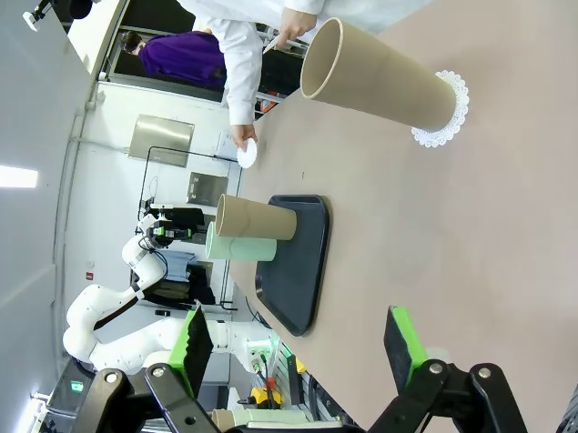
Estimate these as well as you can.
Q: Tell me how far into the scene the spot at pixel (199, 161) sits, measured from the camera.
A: 170.8 inches
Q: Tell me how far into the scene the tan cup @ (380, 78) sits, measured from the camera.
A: 11.0 inches
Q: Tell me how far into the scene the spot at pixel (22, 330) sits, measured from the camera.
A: 97.2 inches
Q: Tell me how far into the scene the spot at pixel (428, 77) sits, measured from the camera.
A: 11.8 inches
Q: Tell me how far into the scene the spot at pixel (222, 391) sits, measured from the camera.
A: 176.3 inches
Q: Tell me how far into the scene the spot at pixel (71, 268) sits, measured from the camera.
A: 147.8 inches
